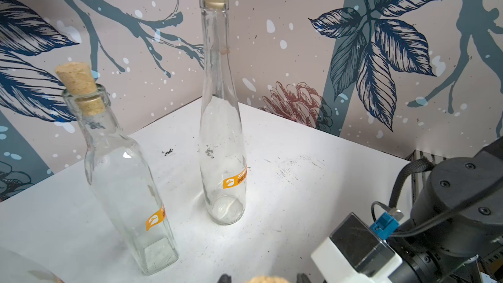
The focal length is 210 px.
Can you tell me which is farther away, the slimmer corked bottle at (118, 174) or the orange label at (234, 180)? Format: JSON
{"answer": "orange label"}
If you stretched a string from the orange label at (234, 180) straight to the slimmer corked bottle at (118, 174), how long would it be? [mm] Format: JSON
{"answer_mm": 152}
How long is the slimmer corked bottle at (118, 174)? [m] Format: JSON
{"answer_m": 0.268}
